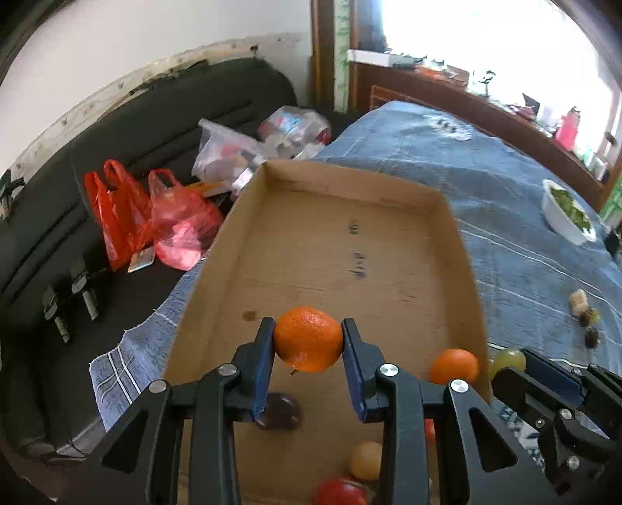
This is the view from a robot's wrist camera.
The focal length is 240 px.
Query: Estimate the real-world distance between the cardboard box at 366,246 and the orange at 307,337.
Result: 5.4 inches
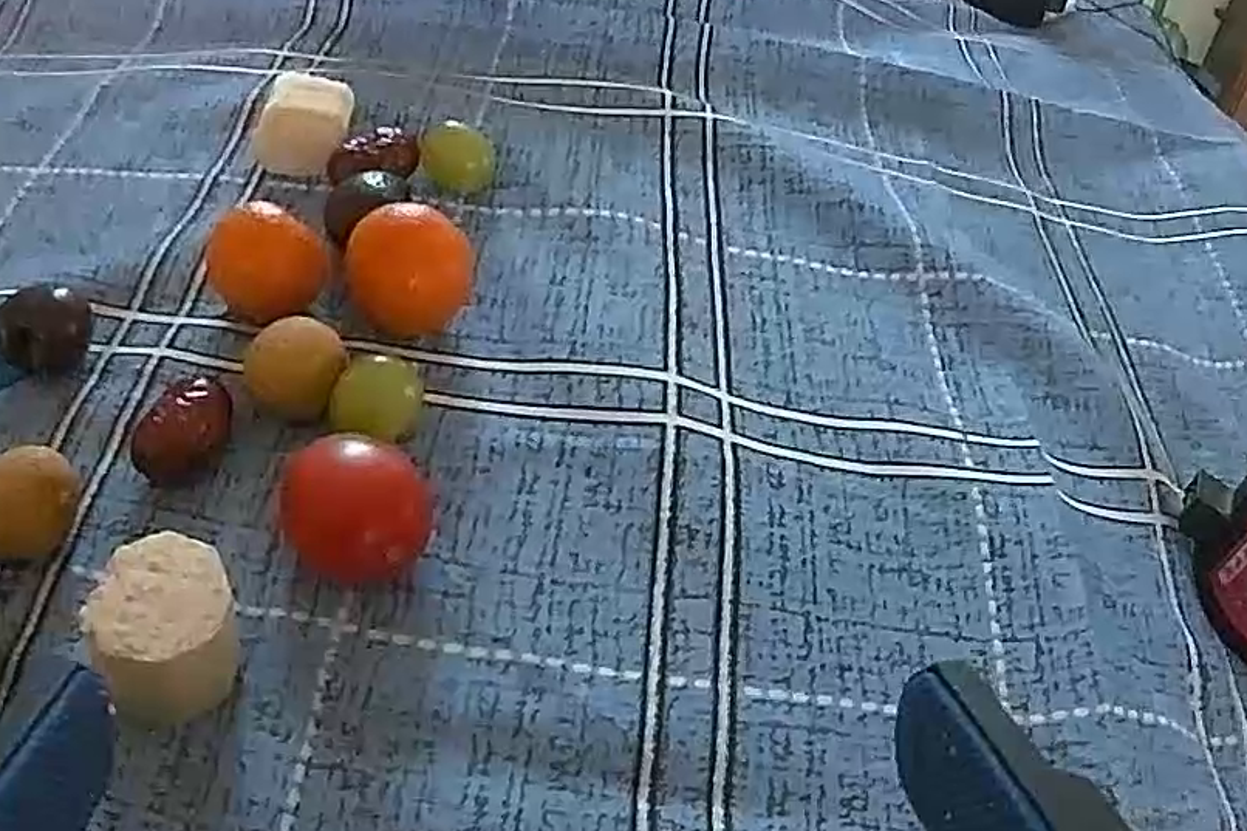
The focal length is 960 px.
Query: Estimate the real-world distance between the large red tomato at 353,499 and the brown round fruit at 189,423.
Result: 2.0 inches
